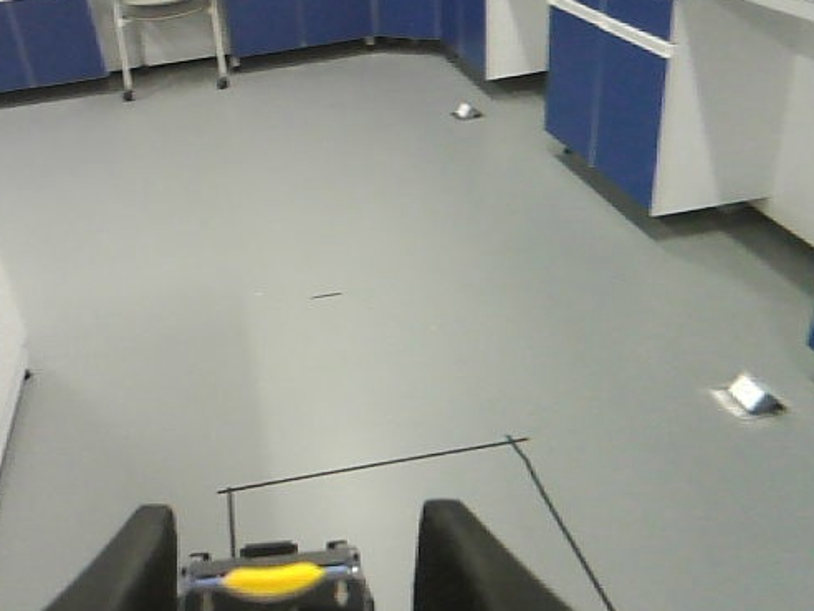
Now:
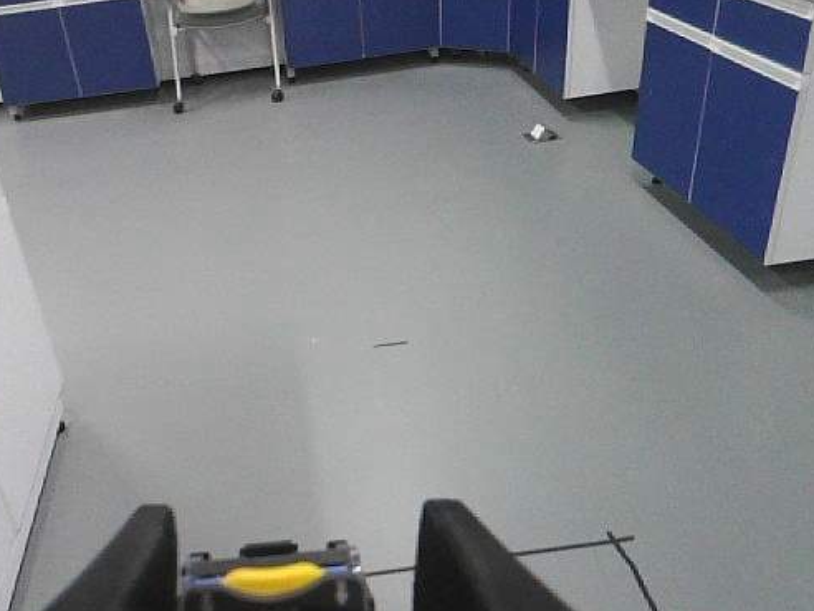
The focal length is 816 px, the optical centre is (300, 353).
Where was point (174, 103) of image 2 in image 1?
[123, 91]
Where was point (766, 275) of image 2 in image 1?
[657, 227]
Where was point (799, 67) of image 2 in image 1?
[667, 37]
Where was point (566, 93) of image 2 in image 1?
[488, 75]
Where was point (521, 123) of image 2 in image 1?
[450, 103]
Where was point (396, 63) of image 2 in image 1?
[335, 52]
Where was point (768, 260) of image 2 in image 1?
[654, 212]
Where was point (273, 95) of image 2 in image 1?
[219, 82]
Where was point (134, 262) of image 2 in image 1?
[89, 235]
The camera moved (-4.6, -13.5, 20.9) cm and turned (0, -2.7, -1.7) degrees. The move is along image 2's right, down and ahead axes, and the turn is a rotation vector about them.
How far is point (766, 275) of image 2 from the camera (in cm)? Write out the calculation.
In image 1: (657, 227)
Lens distortion: small
Without the rotation = (657, 227) rotated by (0, 2.7, 1.7) degrees = (708, 236)
Shift in x = 708 - 766 = -58 px
Pixels from centre = 708 - 300 = 408 px
Depth = (focal length × move right - pixels from centre × move ahead) / shift = (816 × (-4.6) - 408 × 20.9) / (-58) = (-3753.6 - 8527.2) / (-58) = -12280.8 / (-58) = 211.7 cm
